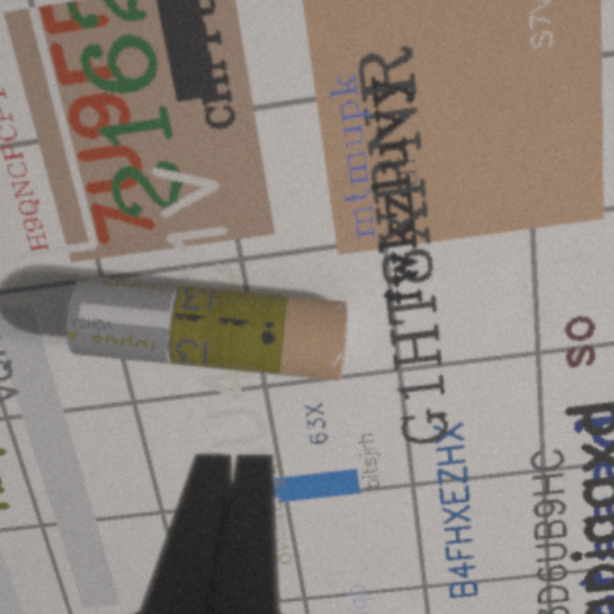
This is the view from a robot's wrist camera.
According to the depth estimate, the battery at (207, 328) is 17.6 centimetres from the camera.
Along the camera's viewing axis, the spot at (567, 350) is 19.8 centimetres out.
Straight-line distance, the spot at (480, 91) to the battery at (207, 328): 8.9 centimetres.
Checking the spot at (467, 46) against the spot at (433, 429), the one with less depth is the spot at (467, 46).
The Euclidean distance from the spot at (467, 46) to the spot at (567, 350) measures 8.7 centimetres.
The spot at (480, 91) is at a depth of 17.3 centimetres.
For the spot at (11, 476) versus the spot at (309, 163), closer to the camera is the spot at (309, 163).
